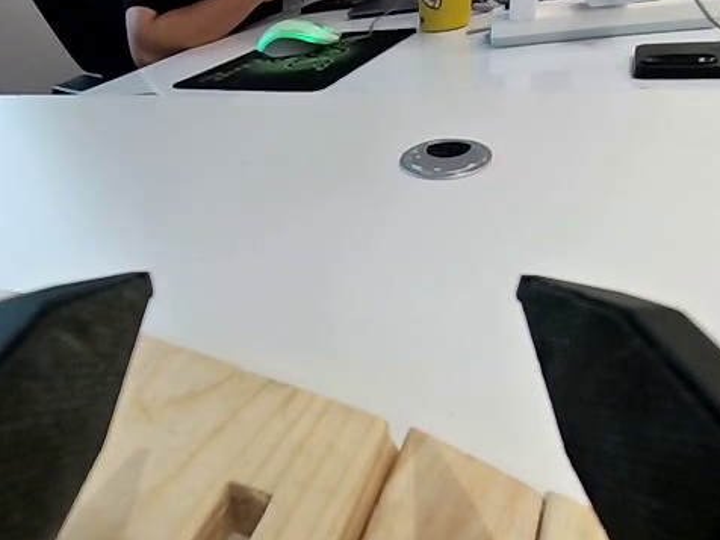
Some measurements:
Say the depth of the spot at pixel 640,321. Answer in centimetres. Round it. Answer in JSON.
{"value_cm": 7}
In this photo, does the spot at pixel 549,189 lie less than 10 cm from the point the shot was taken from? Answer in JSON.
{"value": false}
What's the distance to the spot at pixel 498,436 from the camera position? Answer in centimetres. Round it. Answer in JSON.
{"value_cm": 14}
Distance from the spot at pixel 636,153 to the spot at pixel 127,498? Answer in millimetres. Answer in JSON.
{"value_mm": 306}
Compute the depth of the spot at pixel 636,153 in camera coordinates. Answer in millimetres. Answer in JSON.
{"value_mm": 284}
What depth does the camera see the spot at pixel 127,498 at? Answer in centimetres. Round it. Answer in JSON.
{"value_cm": 11}
